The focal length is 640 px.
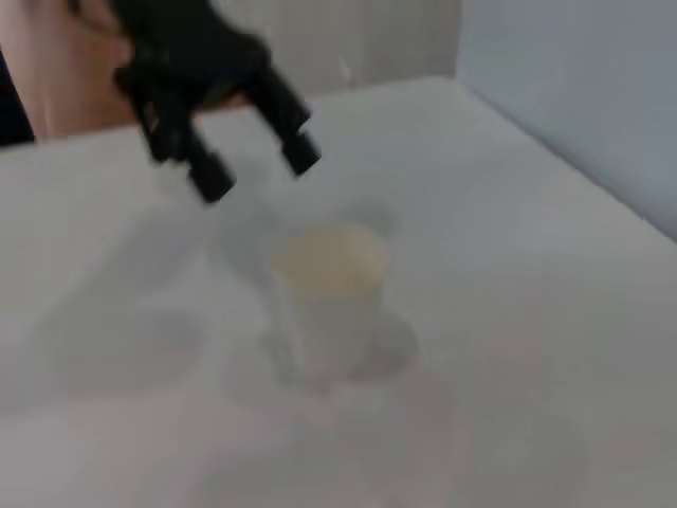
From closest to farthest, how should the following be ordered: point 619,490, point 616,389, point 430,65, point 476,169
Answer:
point 619,490
point 616,389
point 476,169
point 430,65

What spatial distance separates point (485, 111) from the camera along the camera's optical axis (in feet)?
2.26

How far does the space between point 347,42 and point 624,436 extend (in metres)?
1.09

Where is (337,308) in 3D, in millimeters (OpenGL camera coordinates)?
(-4, -29, -352)

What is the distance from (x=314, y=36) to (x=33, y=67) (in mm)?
1294

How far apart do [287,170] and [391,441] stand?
0.30m

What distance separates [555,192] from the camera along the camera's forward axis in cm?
56.9

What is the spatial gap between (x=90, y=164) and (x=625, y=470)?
492 millimetres

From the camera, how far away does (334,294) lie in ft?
1.13

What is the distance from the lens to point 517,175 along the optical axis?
590 millimetres

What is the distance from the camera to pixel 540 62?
62.5cm

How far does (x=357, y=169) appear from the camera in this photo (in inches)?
23.23

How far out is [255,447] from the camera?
358 millimetres

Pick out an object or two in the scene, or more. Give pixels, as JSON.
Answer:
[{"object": "cup", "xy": [329, 287]}]

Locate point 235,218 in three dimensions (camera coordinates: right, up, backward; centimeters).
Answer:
(-9.1, 3.0, -52.7)

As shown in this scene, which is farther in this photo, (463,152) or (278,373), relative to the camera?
(463,152)

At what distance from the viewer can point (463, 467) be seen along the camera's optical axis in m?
0.35

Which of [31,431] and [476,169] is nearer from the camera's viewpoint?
[31,431]
